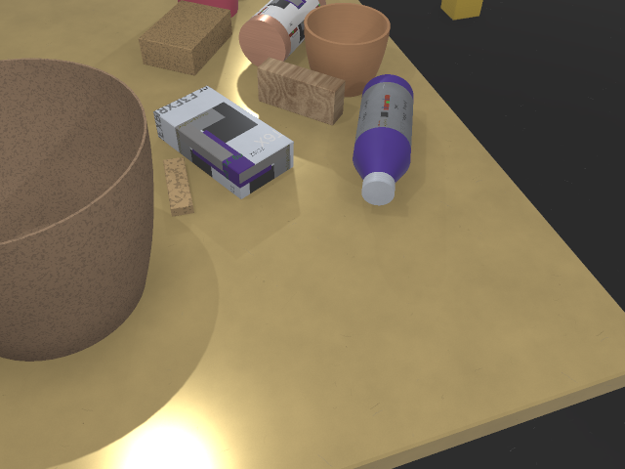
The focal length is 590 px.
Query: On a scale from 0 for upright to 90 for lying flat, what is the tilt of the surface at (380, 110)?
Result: 76 deg
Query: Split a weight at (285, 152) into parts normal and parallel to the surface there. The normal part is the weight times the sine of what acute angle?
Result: 1 deg
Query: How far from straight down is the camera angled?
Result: 43 deg
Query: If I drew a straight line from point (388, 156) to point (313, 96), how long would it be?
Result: 139 millimetres
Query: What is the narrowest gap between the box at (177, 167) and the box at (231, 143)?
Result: 7 millimetres
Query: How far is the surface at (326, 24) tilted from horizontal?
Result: 83 deg
